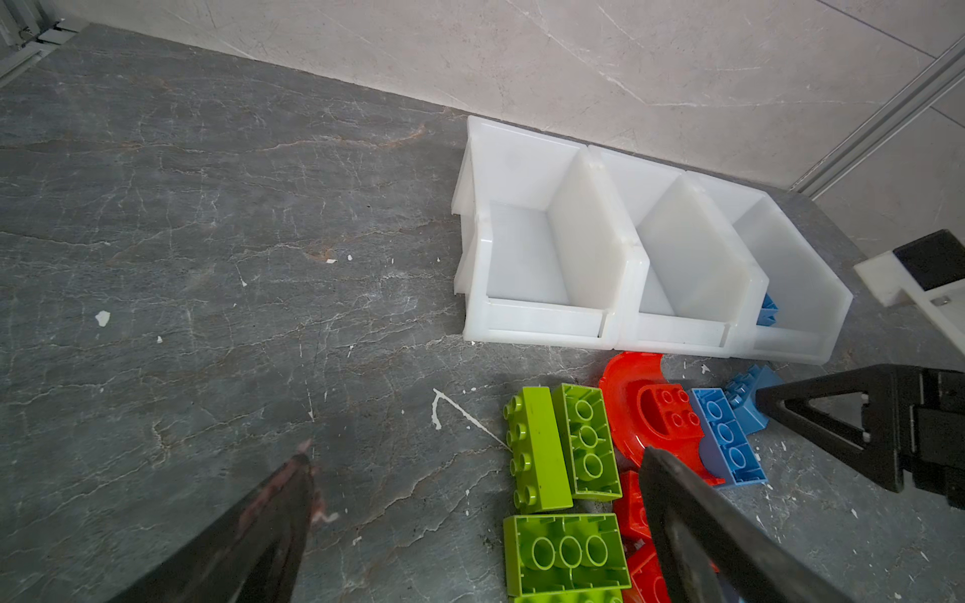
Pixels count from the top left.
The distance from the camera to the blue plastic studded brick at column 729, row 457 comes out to 240 mm.
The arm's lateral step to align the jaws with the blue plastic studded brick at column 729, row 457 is 178 mm right.
